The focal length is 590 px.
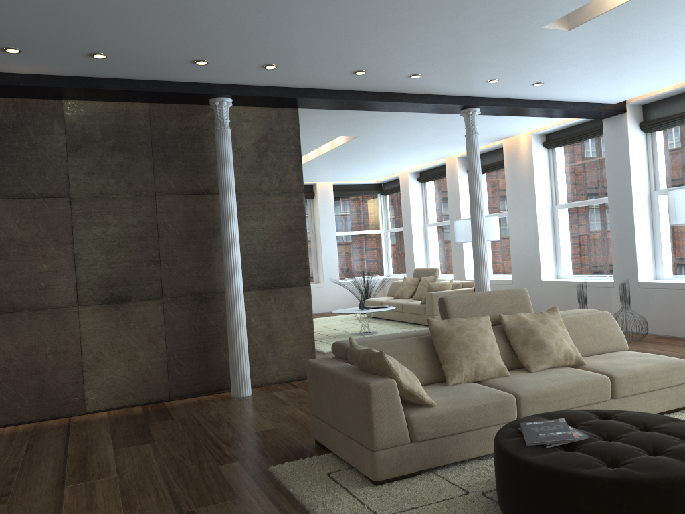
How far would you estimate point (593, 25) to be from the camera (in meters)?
4.76

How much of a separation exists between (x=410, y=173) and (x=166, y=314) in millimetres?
8208

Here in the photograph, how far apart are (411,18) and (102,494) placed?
12.4ft

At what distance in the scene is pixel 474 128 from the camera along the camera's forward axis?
22.8ft

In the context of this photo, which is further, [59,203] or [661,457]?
[59,203]

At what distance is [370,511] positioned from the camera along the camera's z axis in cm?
293

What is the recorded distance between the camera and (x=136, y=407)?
5.62m

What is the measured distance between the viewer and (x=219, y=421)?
489 cm

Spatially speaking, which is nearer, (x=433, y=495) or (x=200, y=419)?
(x=433, y=495)

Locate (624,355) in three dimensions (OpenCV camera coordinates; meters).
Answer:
(2.13, 0.74, 4.48)

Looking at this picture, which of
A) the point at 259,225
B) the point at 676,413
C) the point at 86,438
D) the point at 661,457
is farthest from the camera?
the point at 259,225

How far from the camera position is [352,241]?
14.4 metres

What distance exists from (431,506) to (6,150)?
468 cm

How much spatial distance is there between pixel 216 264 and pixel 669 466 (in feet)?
14.8

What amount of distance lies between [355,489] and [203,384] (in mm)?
3037

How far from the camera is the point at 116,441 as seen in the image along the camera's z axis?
14.9 ft

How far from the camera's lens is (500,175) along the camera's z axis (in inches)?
421

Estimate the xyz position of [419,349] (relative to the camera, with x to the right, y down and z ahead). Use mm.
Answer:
(529, 635, 4065)

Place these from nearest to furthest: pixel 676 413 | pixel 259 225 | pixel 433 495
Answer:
pixel 433 495 → pixel 676 413 → pixel 259 225

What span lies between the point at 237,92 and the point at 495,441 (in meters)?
4.11

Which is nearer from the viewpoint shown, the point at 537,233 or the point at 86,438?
the point at 86,438

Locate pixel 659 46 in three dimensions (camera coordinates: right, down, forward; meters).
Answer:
(2.90, -1.92, 5.42)

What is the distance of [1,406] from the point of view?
205 inches
